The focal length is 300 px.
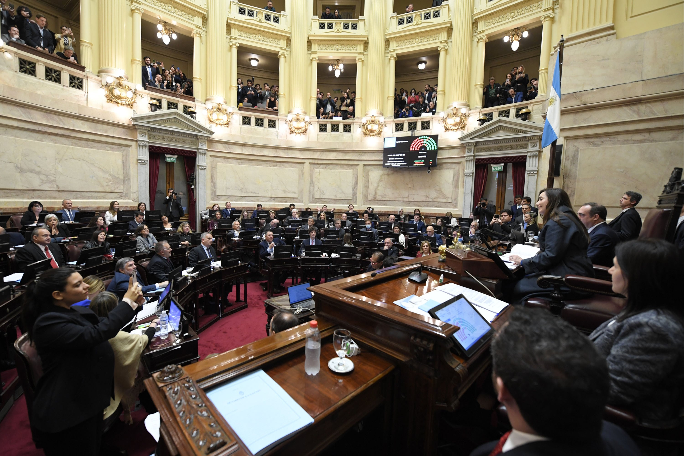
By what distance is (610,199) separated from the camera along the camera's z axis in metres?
5.86

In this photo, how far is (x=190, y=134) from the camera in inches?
485

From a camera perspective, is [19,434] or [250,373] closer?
[250,373]

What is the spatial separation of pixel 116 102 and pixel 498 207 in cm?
1506

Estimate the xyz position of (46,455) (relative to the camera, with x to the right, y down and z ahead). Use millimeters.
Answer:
(-1848, 1422, 1896)

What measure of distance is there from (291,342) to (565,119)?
730 cm

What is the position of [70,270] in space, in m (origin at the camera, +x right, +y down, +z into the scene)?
(-1.75, 0.28, 1.96)

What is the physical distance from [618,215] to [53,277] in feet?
24.0

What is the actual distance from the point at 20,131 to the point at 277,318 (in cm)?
1100

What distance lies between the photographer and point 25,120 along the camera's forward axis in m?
8.56

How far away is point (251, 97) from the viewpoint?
561 inches

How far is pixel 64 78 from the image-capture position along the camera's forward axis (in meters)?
9.46

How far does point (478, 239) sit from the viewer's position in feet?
14.5

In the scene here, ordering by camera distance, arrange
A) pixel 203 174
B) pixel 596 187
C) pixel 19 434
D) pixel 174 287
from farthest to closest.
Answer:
pixel 203 174 > pixel 596 187 > pixel 174 287 > pixel 19 434

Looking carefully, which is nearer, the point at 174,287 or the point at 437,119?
the point at 174,287

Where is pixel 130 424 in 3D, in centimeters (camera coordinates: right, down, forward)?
(-204, 190, 293)

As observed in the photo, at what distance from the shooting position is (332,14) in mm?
15047

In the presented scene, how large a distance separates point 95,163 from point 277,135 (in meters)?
6.95

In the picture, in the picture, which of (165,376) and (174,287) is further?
(174,287)

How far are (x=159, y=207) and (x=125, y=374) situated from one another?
40.8 feet

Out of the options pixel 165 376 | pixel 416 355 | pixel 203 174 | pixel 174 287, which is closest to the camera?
pixel 165 376

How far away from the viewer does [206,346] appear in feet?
14.9

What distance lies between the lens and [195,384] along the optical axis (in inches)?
55.0
